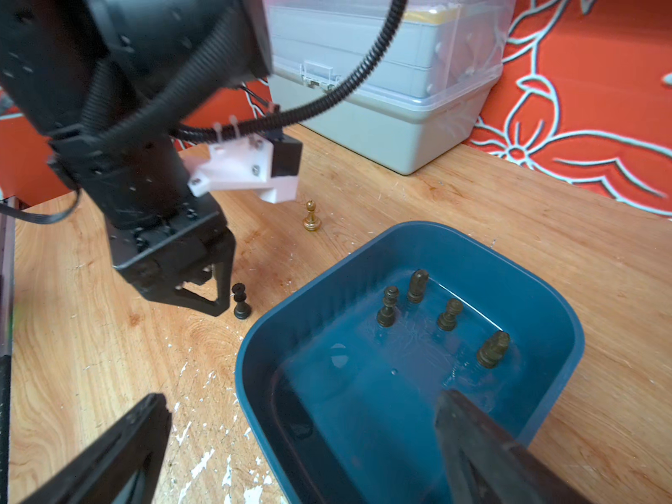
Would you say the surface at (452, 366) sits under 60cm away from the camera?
yes
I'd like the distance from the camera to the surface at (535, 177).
49cm or so.
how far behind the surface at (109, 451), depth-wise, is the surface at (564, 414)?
Just about 19cm.
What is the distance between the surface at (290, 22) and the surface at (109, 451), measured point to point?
About 63cm, straight-line.
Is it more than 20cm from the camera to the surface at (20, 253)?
yes
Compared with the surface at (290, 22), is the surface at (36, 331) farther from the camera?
no
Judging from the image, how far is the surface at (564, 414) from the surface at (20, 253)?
Straight line: 66cm.
